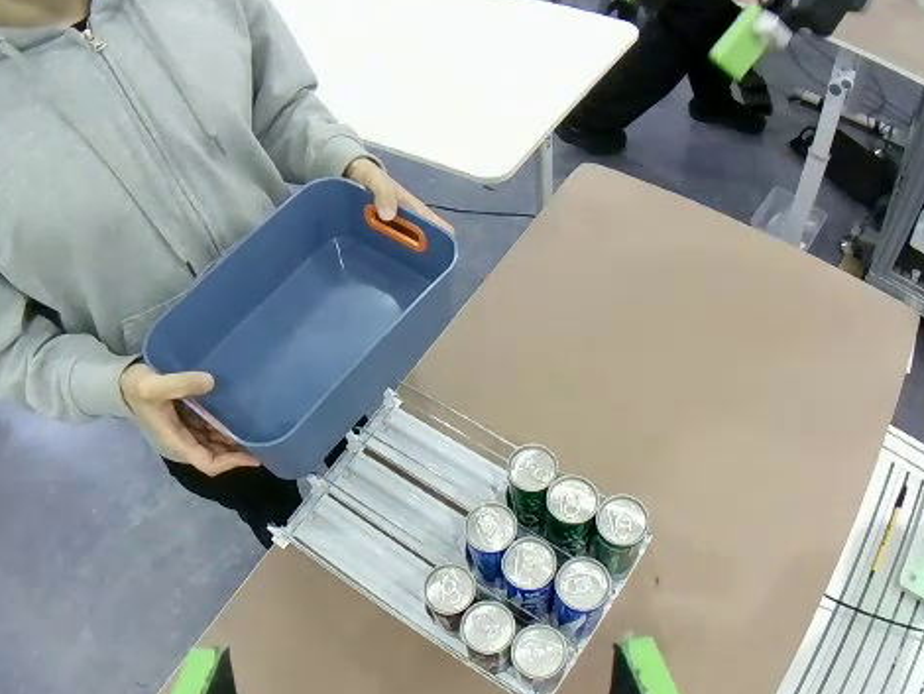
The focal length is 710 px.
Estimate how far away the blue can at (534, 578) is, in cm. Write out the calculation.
True size: about 4.6 cm
Edge pixels: (504, 578), (553, 578)
Apparent size = 553 - 504 = 49 px
Depth = focal length * true size / apparent size = 710 * 4.6 / 49 = 66.7 cm
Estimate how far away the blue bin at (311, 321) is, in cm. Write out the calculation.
True size: about 28.8 cm
Edge pixels: (213, 421), (408, 213)
Apparent size = sqrt((408 - 213)^2 + (421 - 213)^2) = 285 px
Depth = focal length * true size / apparent size = 710 * 28.8 / 285 = 71.7 cm
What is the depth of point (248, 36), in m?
0.66
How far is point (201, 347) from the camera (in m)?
0.71
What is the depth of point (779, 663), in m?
0.70
